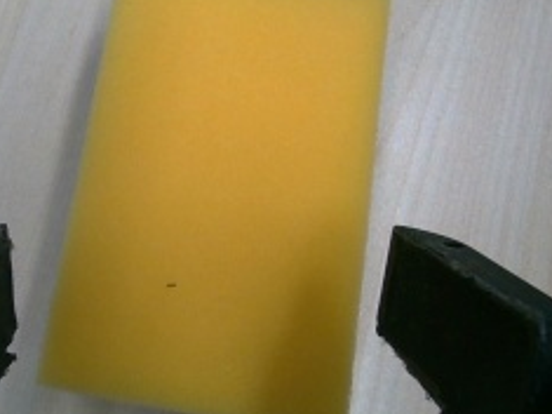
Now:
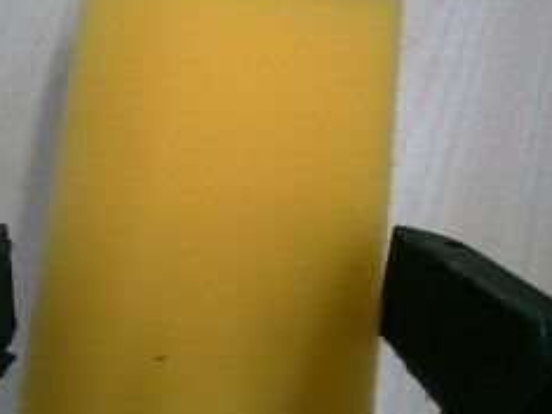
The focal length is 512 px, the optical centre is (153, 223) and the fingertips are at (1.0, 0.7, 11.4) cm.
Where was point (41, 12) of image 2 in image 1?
[75, 6]
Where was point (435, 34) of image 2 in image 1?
[422, 30]
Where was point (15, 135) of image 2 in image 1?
[49, 109]
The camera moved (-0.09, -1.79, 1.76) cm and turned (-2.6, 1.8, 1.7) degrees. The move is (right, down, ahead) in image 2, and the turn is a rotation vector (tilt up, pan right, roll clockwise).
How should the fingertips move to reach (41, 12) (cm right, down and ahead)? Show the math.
Match in image 1: (75, 6)
Lens distortion: small
Corrected for the turn = (75, 6) rotated by (2.6, -1.8, -1.7) degrees = (50, -21)
Disparity in y = -21 - 12 = -33 px
Pixels from centre = -21 - 223 = -244 px
Depth = (focal length * move down - pixels from centre * move ahead) / disparity = (512 * (-1.79) - (-244) * 1.76) / (-33) = (-916.48 - (-429.44)) / (-33) = -487.04 / (-33) = 14.8 cm
Right of the camera = (x - centre x) * depth / focal length = (41 - 153) * 14.8 / 512 = -3.2 cm
Down from the camera = (y - centre y) * depth / focal length = (12 - 223) * 14.8 / 512 = -6.1 cm
Offset = (right, down, depth) - fingertips = (-3.2, -6.1, 14.8) - (1.0, 0.7, 11.4) = (-4.2, -6.8, 3.4) cm
Between the fingers? no
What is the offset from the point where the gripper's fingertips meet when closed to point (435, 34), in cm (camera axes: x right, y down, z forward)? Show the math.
Match in image 1: (422, 30)
Lens distortion: small
Corrected for the turn = (422, 30) rotated by (2.6, -1.8, -1.7) degrees = (400, -1)
Disparity in x = 400 - 435 = -35 px
Pixels from centre = 400 - 153 = 247 px
Depth = (focal length * move right - pixels from centre * move ahead) / disparity = (512 * (-0.09) - 247 * 1.76) / (-35) = (-46.08 - 434.72) / (-35) = -480.8 / (-35) = 13.7 cm
Right of the camera = (x - centre x) * depth / focal length = (435 - 153) * 13.7 / 512 = 7.5 cm
Down from the camera = (y - centre y) * depth / focal length = (34 - 223) * 13.7 / 512 = -5.1 cm
Offset = (right, down, depth) - fingertips = (7.5, -5.1, 13.7) - (1.0, 0.7, 11.4) = (6.5, -5.8, 2.3) cm
Between the fingers? no
